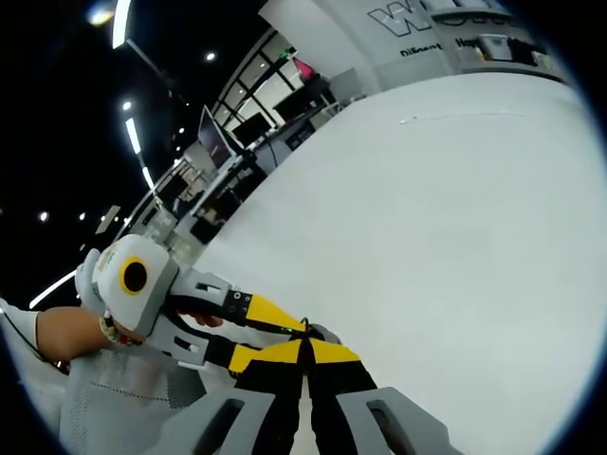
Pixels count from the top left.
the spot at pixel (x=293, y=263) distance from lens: 24 cm.
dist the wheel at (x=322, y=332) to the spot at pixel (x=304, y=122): 228 cm.
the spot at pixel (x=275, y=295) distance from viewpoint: 22 cm.
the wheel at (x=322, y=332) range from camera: 13 cm.
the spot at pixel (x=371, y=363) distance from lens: 11 cm.
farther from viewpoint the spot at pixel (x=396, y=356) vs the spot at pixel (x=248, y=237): The spot at pixel (x=248, y=237).
